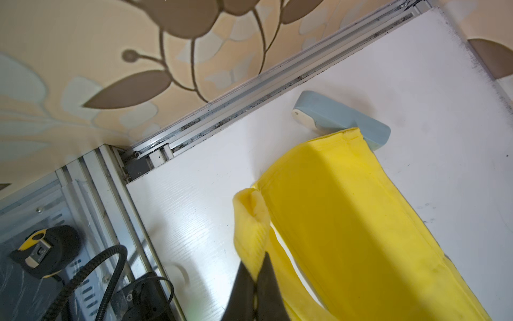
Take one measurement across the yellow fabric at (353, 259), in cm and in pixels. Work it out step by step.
Physical size ≈ 21.1 cm
Opposite edges: (314, 288), (417, 215)
Size in the image = √((417 − 314)² + (288 − 215)²) = 126 px
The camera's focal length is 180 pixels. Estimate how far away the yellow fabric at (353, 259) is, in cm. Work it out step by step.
Depth = focal length × physical size / size in the image = 180 × 21.1 / 126 = 30.1 cm
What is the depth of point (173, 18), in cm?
19.1
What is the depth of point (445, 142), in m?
0.336
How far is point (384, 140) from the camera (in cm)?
26.6
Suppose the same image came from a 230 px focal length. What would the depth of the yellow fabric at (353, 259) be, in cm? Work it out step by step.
Depth = focal length × physical size / size in the image = 230 × 21.1 / 126 = 38.5 cm
